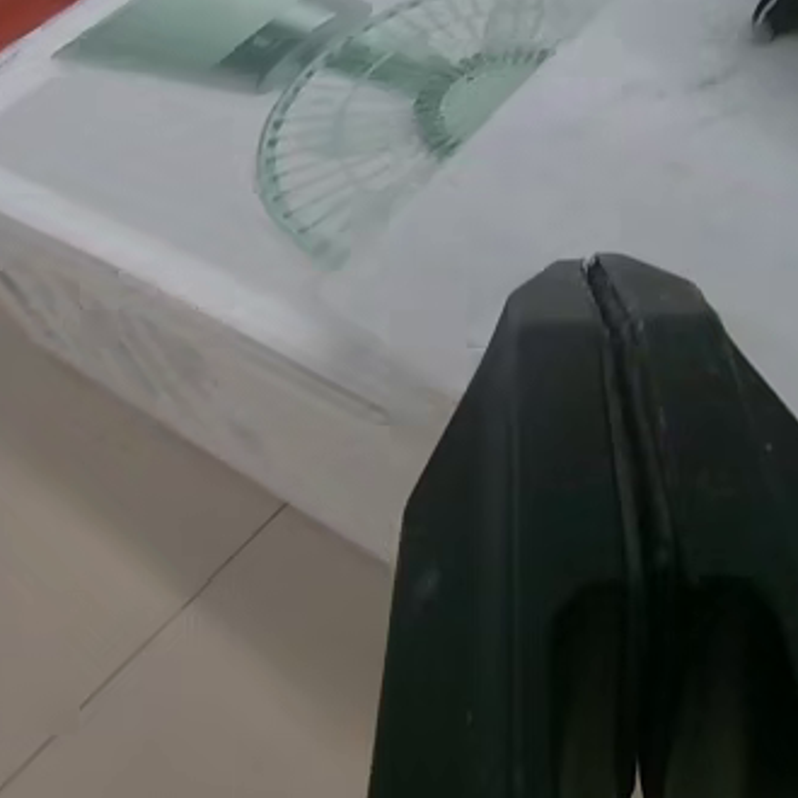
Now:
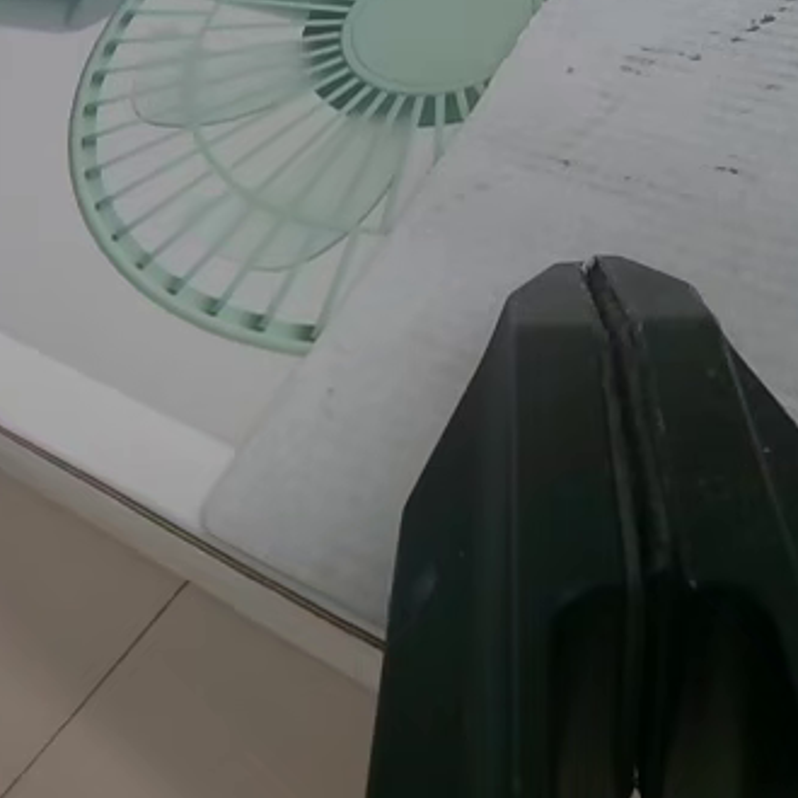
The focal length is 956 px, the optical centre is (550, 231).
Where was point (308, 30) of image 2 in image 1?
[417, 102]
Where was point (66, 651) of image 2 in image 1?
[181, 552]
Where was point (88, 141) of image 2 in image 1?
[270, 160]
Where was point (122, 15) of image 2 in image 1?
[293, 87]
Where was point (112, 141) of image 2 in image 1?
[286, 161]
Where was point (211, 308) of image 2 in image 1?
[343, 255]
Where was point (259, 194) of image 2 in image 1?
[381, 196]
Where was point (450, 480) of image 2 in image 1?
on the gripper
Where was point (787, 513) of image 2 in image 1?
on the gripper
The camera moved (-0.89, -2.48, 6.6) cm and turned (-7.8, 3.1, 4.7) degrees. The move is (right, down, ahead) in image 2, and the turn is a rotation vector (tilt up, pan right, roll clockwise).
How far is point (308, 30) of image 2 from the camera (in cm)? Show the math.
Match in image 1: (417, 102)
Lens distortion: small
With the camera's turn undone = (417, 102) rotated by (7.8, -3.1, -4.7) degrees = (343, -22)
Parallax in y = -22 − 30 = -52 px
Pixels from centre = -22 − 231 = -253 px
Depth = (focal length × move down − pixels from centre × move ahead) ÷ parallax = (956 × (-2.48) − (-253) × 6.6) ÷ (-52) = (-2370.88 − (-1669.8)) ÷ (-52) = -701.08 ÷ (-52) = 13.5 cm
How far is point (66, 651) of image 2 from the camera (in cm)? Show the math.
Match in image 1: (181, 552)
Lens distortion: too large to triangulate
Depth by eye ≈ 18.5 cm
